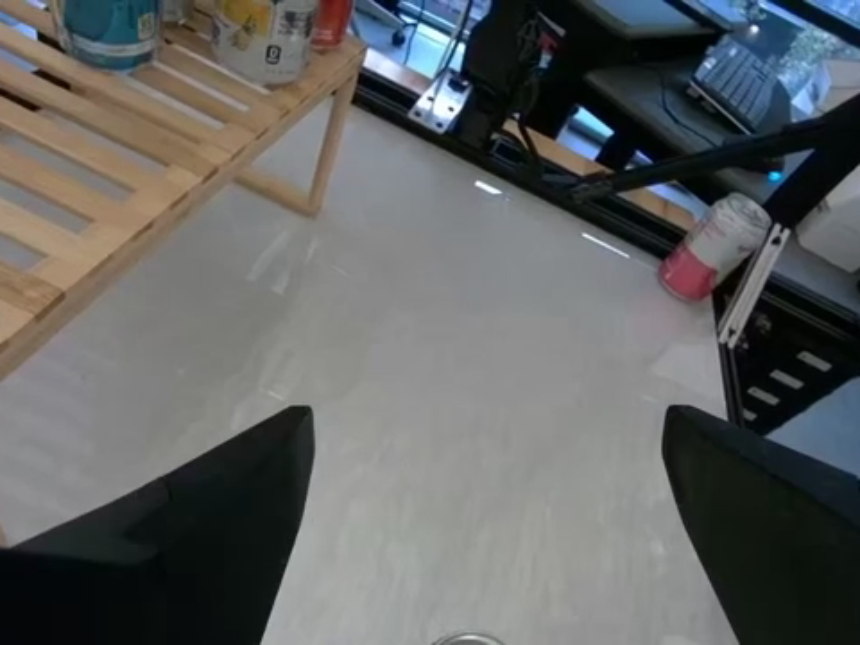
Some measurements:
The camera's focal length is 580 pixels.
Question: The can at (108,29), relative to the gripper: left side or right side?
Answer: Left.

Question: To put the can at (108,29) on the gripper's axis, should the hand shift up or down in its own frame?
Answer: Up.

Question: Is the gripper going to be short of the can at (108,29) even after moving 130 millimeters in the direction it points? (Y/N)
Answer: Y.

